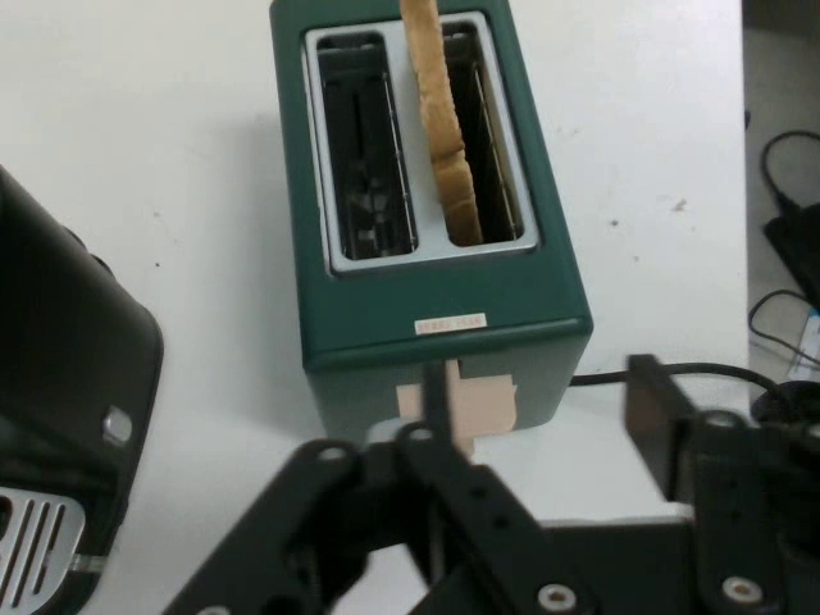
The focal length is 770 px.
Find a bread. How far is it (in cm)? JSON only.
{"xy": [442, 121], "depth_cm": 31.9}
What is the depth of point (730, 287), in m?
0.510
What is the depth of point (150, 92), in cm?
58.0
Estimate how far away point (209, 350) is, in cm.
49.1
